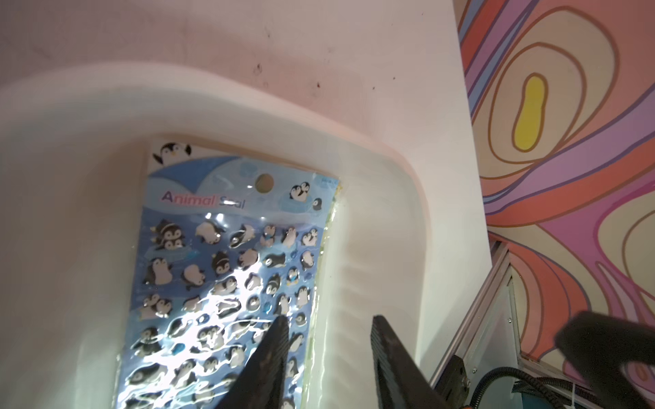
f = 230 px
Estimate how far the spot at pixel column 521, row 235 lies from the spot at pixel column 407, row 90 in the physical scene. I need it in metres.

I get 0.334 m.

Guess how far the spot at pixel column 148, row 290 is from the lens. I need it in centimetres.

The spot at pixel column 148, row 290 sits about 10.2 cm away.

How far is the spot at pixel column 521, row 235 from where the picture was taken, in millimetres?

Roughly 379 mm.

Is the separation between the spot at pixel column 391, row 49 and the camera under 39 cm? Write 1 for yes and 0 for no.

1

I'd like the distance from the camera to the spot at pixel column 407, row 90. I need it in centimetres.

21.0 cm or so.

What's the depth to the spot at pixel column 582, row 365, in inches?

Close to 3.4 in.

